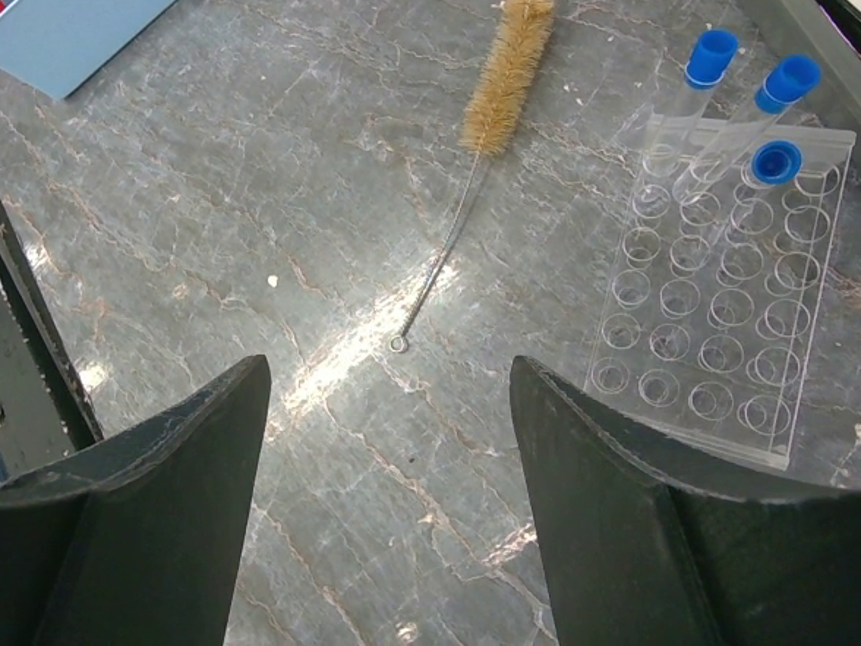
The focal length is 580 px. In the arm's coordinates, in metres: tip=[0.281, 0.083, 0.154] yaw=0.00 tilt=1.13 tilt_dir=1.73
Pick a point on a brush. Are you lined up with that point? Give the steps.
Brush: at (494, 110)
Going straight down, the gripper lands at: (484, 403)
Offset right in the picture ≈ 0.016 m
Offset up in the picture ≈ 0.145 m
Picture right, in the arm's axes = (cos(yaw), sin(yaw)) = (cos(0.00), sin(0.00)) = (1.000, 0.000)
Picture up, in the arm's axes = (-sin(yaw), cos(yaw)) = (0.000, 1.000)
Move = offset right × picture right + offset up × picture up = 0.016 × (1.000, 0.000) + 0.145 × (0.000, 1.000) = (0.016, 0.145) m
New position = tip + move = (0.281, 0.083) + (0.016, 0.145) = (0.297, 0.228) m
Length of the move = √(0.016² + 0.145²) = 0.146 m
Lined up (within 0.02 m)? 0.146 ≥ 0.02, so no
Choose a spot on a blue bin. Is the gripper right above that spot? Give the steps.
Blue bin: at (62, 27)
Going straight down, the gripper lands at: (484, 403)
Offset right in the picture ≈ -0.264 m
Offset up in the picture ≈ 0.253 m
Picture right, in the arm's axes = (cos(yaw), sin(yaw)) = (cos(0.00), sin(0.00)) = (1.000, 0.000)
Picture up, in the arm's axes = (-sin(yaw), cos(yaw)) = (0.000, 1.000)
Move = offset right × picture right + offset up × picture up = -0.264 × (1.000, 0.000) + 0.253 × (0.000, 1.000) = (-0.264, 0.253) m
New position = tip + move = (0.281, 0.083) + (-0.264, 0.253) = (0.017, 0.336) m
Length of the move = √((-0.264)² + 0.253²) = 0.366 m
Lined up (within 0.02 m)? 0.366 ≥ 0.02, so no
